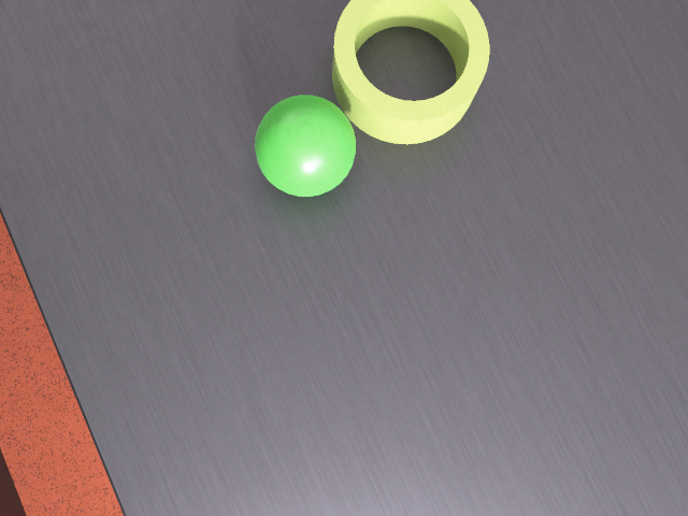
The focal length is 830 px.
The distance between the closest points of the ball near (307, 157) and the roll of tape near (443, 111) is 10 mm.
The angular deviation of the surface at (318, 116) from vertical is 67 deg.
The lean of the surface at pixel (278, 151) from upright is 52 deg.
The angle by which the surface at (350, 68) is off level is 0 deg.
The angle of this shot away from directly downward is 11 deg.
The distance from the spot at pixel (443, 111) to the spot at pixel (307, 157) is 96 mm.
